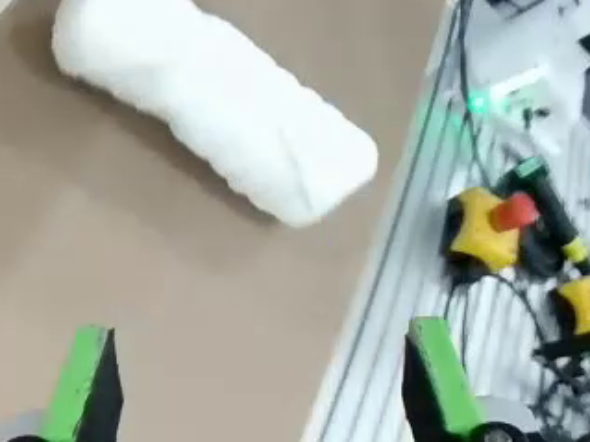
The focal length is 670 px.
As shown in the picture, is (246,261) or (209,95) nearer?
(209,95)

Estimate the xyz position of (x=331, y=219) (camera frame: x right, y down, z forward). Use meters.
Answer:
(0.027, -0.001, 0.495)

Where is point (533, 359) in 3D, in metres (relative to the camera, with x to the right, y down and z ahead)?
(0.291, 0.172, 0.777)

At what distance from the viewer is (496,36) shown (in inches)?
35.48

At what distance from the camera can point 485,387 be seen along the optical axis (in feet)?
2.484

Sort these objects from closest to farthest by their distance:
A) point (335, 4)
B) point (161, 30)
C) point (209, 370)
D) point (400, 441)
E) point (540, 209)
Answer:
1. point (161, 30)
2. point (209, 370)
3. point (335, 4)
4. point (400, 441)
5. point (540, 209)

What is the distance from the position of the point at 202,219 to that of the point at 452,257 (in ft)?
1.440

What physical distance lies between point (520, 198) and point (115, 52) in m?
0.527

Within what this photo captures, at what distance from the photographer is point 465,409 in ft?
0.373

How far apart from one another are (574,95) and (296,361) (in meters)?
0.666

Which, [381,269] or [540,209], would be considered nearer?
[381,269]

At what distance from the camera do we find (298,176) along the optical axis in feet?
1.330

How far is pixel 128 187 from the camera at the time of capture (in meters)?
0.403

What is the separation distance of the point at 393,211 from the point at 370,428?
9.66 inches

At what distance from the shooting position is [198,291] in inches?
16.25

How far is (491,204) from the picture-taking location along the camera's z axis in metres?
0.766

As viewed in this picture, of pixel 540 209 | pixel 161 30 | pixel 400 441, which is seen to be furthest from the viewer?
pixel 540 209

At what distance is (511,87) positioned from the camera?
89.2 centimetres

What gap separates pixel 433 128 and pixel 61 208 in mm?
576

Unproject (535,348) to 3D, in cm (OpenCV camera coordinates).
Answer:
(29.2, 15.7, 77.3)

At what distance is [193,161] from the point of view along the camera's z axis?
437mm

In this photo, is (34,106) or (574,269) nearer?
(34,106)
